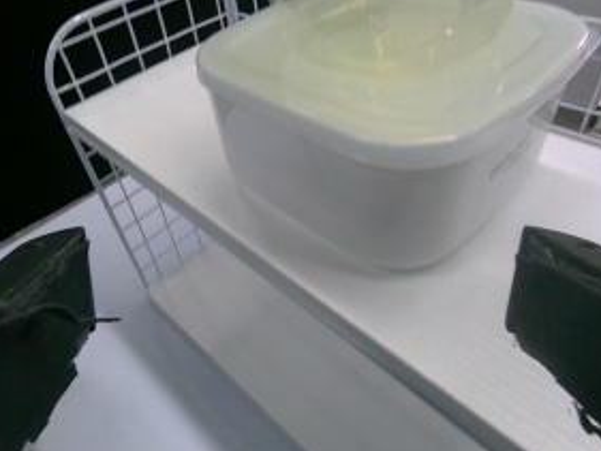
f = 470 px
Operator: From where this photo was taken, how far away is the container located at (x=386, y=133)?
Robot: Its depth is about 13.5 centimeters.
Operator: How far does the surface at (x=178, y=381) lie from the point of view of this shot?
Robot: The surface at (x=178, y=381) sits about 37.2 centimeters away.
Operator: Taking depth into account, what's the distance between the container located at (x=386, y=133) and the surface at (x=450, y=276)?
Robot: I get 6.7 centimeters.
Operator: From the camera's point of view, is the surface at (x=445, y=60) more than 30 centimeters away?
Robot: Nope
